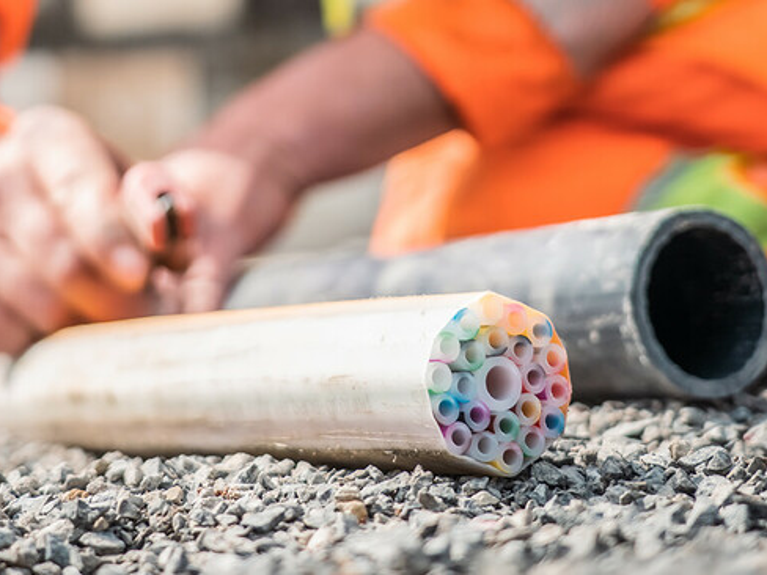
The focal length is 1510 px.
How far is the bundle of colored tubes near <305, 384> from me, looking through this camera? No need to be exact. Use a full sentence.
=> From the viewpoint of this photo, the bundle of colored tubes near <305, 384> is 48 centimetres away.
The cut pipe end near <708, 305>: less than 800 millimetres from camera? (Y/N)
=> Y
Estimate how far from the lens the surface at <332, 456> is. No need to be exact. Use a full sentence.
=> From the viewpoint of this photo, the surface at <332, 456> is 49 centimetres away.
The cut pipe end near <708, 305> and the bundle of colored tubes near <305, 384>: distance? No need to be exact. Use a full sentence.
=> The direct distance between the cut pipe end near <708, 305> and the bundle of colored tubes near <305, 384> works out to 16 centimetres.
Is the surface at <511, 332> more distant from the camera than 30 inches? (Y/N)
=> N
